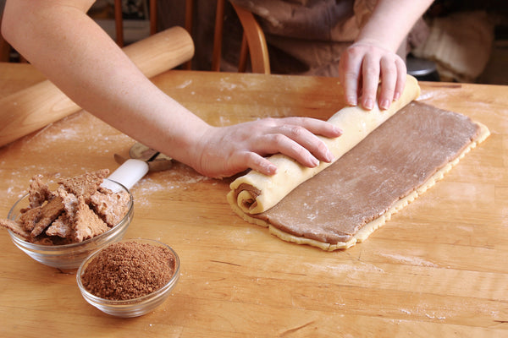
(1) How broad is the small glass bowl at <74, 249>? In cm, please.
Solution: About 12.2 cm.
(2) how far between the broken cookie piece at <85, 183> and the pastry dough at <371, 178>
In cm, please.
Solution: About 35.1 cm.
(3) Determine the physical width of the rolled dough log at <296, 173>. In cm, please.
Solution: About 5.1 cm.
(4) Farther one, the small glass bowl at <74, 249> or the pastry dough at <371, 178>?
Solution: The pastry dough.
